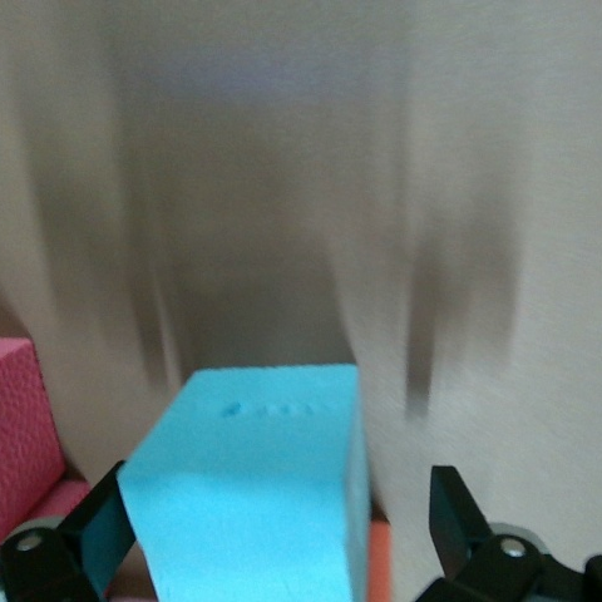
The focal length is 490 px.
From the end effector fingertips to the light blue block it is 55 mm.
